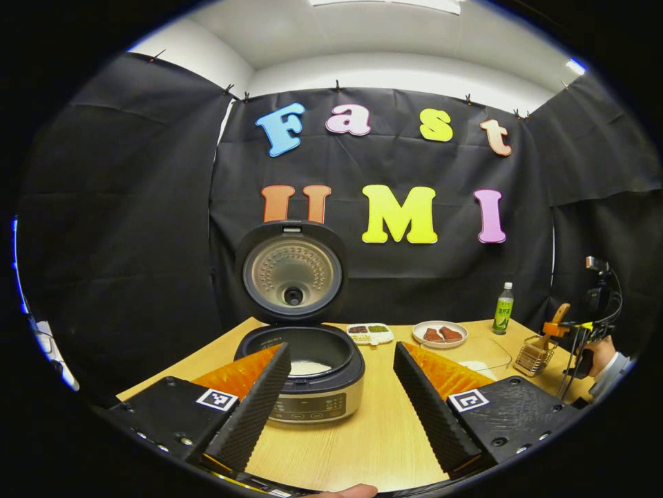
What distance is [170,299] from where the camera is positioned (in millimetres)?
739

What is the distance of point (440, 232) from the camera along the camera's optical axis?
3.076 feet

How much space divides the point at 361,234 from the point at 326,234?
1.951 feet

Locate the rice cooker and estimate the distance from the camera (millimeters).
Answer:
[311, 377], 267 millimeters

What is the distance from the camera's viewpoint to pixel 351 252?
0.968 metres

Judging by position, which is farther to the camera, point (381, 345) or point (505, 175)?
point (505, 175)

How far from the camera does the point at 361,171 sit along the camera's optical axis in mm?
974

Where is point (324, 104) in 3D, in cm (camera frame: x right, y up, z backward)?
(-5.7, 89.3, -96.4)

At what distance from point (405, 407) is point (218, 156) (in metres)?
1.347

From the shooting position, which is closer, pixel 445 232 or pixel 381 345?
pixel 381 345

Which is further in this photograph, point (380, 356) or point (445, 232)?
point (445, 232)

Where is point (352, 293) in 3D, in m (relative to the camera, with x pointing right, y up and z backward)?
(0.092, -0.225, -0.958)

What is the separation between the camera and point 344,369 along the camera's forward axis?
11.65 inches

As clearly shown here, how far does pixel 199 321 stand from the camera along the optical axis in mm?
854

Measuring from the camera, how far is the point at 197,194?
876 mm

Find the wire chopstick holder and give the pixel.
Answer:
(530,360)

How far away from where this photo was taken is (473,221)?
2.941 ft

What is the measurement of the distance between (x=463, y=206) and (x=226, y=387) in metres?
1.130

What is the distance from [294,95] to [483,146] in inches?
44.05
